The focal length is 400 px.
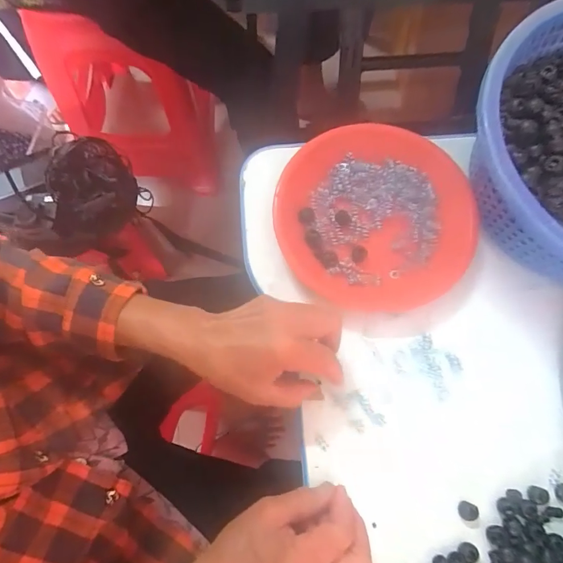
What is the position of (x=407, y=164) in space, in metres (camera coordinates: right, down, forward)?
(0.129, -0.119, 0.426)

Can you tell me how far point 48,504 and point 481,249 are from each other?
451mm

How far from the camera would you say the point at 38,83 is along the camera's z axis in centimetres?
108.8

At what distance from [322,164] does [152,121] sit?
3.254 feet

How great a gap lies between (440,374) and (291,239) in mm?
192

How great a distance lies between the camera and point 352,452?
0.353 m

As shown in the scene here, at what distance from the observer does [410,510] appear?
13.39 inches

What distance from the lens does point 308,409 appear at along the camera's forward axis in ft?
1.177

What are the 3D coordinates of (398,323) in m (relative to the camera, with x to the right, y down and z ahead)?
(0.112, 0.041, 0.387)

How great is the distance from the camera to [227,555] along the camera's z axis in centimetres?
29.0

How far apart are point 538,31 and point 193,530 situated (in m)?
0.581

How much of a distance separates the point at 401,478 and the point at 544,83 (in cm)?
38.0

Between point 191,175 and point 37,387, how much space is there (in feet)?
2.661

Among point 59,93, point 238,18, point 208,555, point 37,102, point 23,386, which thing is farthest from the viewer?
point 37,102

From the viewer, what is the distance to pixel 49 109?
109.1 centimetres

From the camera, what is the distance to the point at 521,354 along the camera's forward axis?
37.4 centimetres

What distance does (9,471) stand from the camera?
25.6 centimetres

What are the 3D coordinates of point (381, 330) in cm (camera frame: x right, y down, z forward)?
(9.5, 4.8, 38.5)

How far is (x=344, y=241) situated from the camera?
40.7 cm

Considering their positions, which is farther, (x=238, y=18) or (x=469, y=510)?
(x=238, y=18)

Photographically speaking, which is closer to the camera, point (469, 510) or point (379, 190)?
point (469, 510)

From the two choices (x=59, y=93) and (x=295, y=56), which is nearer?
(x=295, y=56)

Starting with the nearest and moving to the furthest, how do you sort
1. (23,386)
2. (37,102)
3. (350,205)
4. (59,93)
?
1. (23,386)
2. (350,205)
3. (59,93)
4. (37,102)
